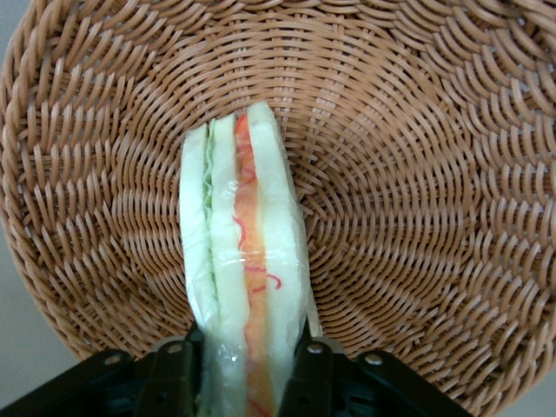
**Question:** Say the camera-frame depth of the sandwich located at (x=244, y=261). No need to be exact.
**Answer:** around 130 millimetres

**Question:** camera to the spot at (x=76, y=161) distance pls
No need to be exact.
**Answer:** around 191 millimetres

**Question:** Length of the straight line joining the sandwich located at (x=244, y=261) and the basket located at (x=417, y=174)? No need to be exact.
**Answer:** around 108 millimetres

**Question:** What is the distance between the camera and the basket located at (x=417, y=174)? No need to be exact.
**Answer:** around 180 millimetres

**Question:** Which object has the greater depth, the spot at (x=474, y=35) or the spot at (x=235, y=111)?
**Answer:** the spot at (x=235, y=111)

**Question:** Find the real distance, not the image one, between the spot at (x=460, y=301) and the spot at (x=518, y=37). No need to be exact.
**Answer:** around 136 millimetres

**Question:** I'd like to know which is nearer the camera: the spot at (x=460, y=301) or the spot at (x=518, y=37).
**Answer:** the spot at (x=518, y=37)

